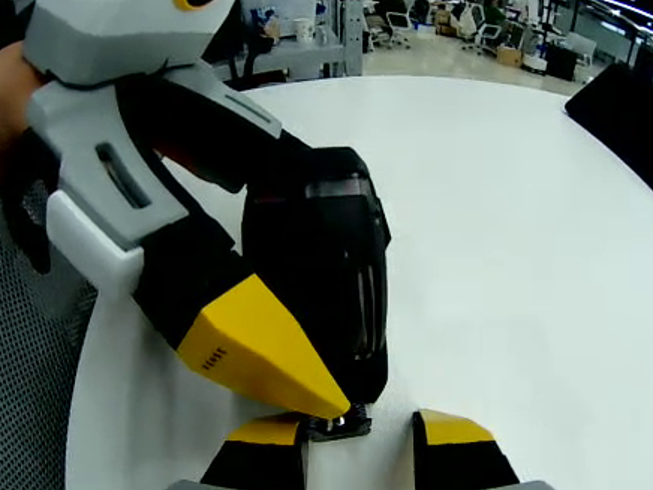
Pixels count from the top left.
what is distance of the case at (325, 273) to the camera
Measure in centimeters. Roughly is fine.
8
Farther one, the spot at pixel (229, 60) or the spot at pixel (96, 114)?
spot at pixel (229, 60)
Along the viewing direction, how far away is the spot at pixel (441, 230)? Measure in centimeters. Roughly is fine.
19
depth from camera for the spot at pixel (523, 286)
Measure in centimeters. Roughly is fine.
16
How much further from the camera does the spot at pixel (140, 358) appear to be than the spot at pixel (530, 406)? Measure in centimeters. Roughly is fine.
3
Please estimate how far the spot at pixel (229, 60) lies from the case at (325, 273). Measure in centimeters. Roughly is fine.
92
So how far away from us is the spot at pixel (360, 412) in this picture? Measure in centimeters. Roughly is fine.
11
